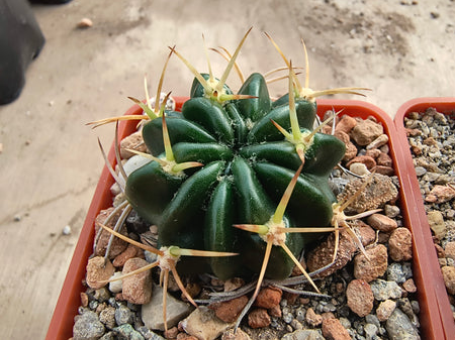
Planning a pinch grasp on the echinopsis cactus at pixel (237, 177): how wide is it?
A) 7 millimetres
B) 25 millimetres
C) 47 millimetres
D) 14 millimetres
C
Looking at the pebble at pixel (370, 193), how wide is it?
7 millimetres
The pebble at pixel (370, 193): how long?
13 millimetres
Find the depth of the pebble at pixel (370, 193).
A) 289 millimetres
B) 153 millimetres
B
